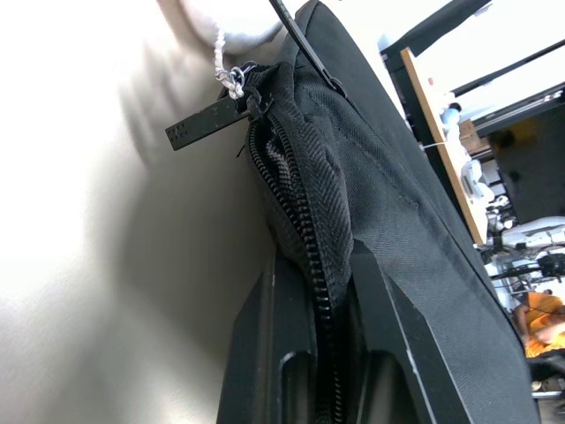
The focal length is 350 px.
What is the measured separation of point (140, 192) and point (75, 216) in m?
0.022

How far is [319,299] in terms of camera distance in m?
0.067

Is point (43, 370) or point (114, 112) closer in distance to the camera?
point (43, 370)

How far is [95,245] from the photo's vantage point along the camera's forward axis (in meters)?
0.094

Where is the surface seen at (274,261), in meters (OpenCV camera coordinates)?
(-0.002, 0.011, 0.074)

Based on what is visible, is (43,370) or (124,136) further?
(124,136)

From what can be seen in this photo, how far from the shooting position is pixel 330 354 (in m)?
0.068

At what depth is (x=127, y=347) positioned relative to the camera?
9.0 cm

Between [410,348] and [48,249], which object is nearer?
[410,348]

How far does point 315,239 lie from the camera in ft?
0.229

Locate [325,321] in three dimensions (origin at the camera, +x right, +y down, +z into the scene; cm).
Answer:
(0.8, 2.2, 6.7)

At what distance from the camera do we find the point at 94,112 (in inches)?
4.29

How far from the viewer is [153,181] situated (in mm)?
115

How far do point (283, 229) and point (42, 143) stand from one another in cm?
7.1

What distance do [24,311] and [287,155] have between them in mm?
69

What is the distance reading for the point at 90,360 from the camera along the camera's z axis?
3.28 inches

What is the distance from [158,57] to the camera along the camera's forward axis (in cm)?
13.9

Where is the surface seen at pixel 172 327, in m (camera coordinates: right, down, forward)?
(-0.032, 0.034, 0.100)

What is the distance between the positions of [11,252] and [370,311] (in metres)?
0.081
